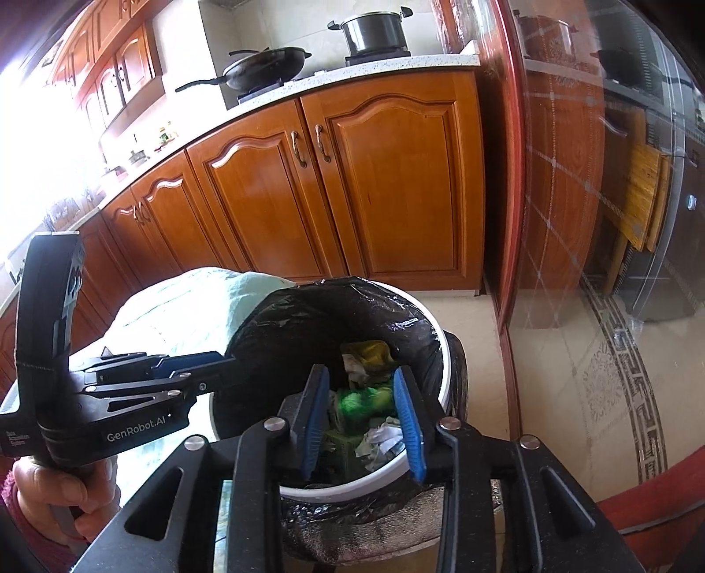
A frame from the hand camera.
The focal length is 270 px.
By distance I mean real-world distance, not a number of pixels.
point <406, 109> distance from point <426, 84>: 0.08 m
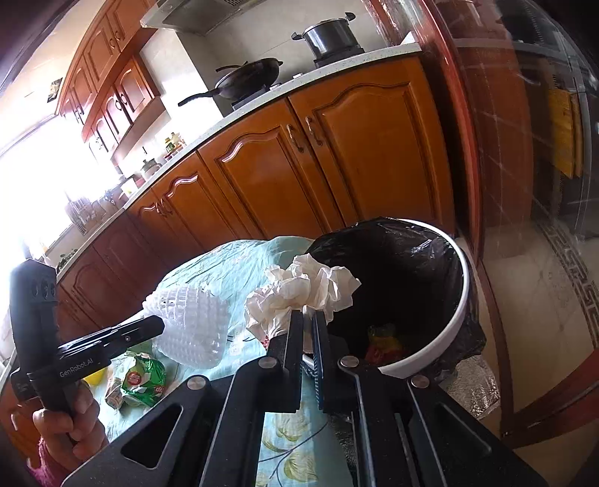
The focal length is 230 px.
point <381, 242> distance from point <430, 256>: 0.07 m
